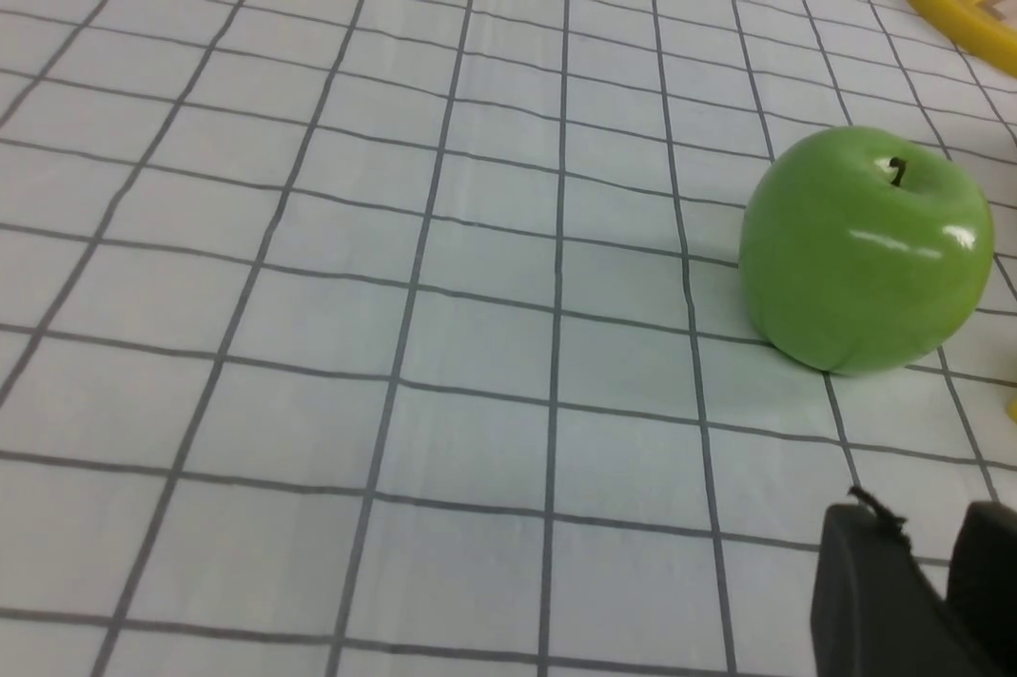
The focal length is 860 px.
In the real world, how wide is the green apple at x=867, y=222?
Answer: 7.7 cm
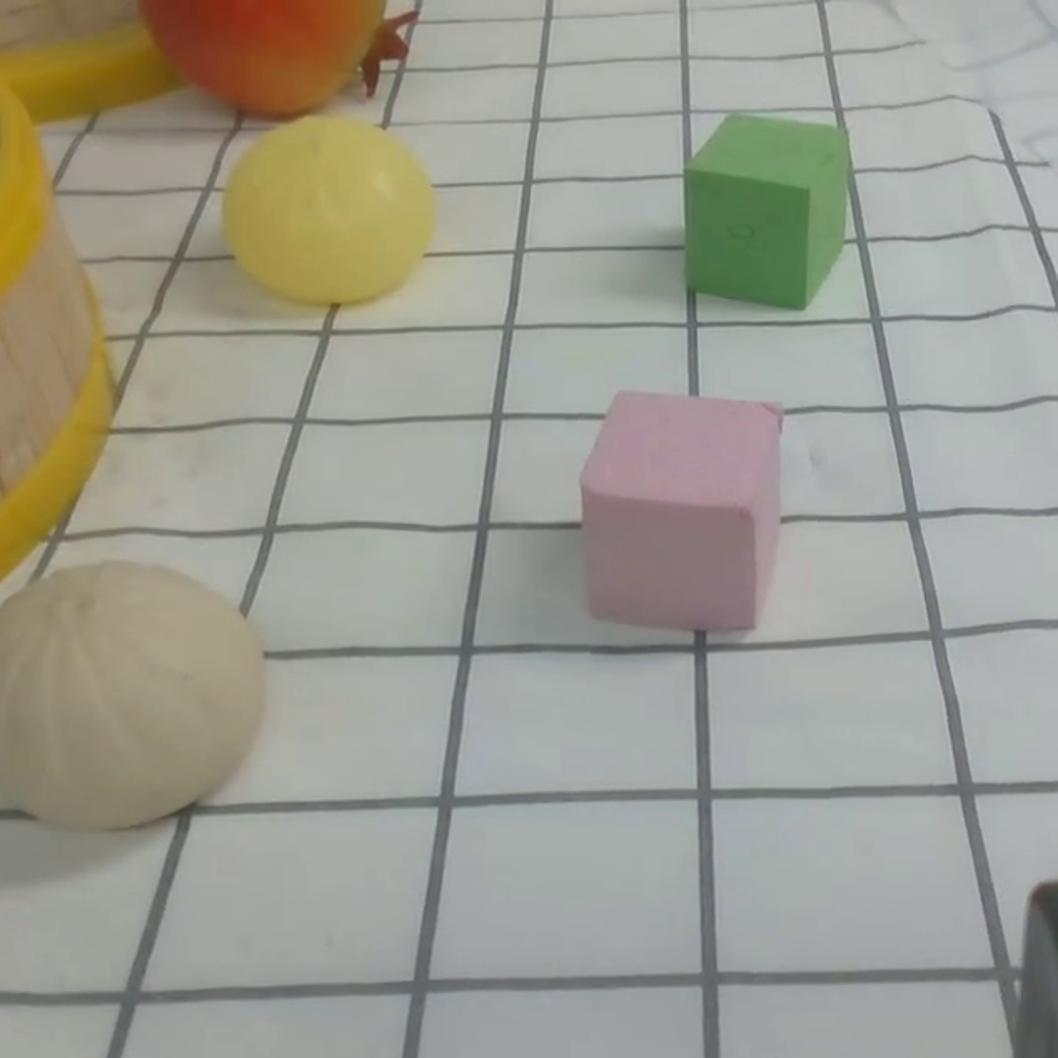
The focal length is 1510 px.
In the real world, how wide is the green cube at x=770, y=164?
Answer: 4.3 cm
